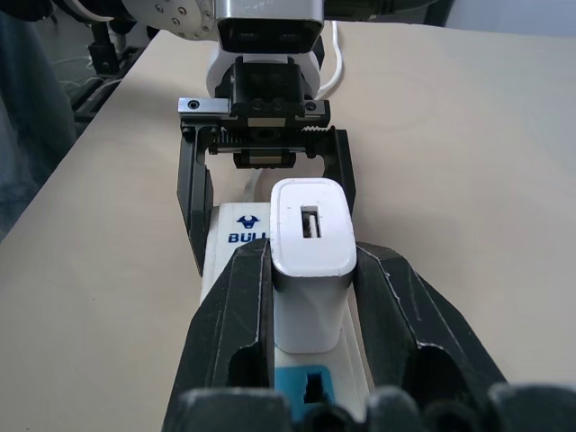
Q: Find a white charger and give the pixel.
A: column 310, row 243
